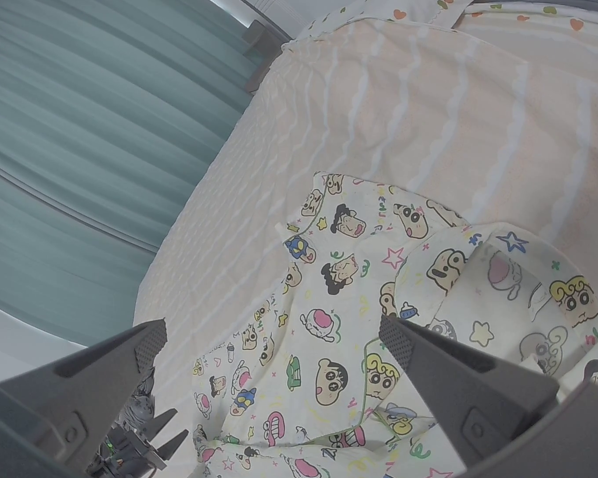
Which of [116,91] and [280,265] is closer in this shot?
[280,265]

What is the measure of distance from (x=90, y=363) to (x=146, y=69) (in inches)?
63.92

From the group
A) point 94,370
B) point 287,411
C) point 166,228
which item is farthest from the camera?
point 166,228

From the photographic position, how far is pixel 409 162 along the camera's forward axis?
269 millimetres

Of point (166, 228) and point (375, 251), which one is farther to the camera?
point (166, 228)

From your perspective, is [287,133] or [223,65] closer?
[287,133]

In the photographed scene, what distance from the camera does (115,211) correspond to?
50.88 inches

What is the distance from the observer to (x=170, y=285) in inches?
34.38

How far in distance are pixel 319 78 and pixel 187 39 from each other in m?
1.298

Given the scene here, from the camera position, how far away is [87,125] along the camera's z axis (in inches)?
36.40

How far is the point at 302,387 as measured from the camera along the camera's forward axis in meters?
0.267

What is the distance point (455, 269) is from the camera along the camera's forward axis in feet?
0.602

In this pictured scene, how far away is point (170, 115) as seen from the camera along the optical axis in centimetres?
116.4

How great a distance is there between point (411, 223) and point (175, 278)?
91.1 centimetres

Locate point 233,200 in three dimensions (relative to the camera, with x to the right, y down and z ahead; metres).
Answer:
(-0.207, -0.122, 0.698)

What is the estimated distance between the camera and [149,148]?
1.206 metres

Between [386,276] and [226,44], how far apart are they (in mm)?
1629

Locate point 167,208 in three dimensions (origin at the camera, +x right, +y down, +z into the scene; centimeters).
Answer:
(-95.1, -21.0, 147.5)

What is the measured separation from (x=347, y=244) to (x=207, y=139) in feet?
4.638

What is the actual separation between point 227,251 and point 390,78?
522mm

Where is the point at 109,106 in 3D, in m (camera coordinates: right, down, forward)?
(-1.149, -0.790, 0.945)

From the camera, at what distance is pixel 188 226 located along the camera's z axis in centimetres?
101.1

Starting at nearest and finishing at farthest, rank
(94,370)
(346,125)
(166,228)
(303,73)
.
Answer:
(94,370), (346,125), (303,73), (166,228)
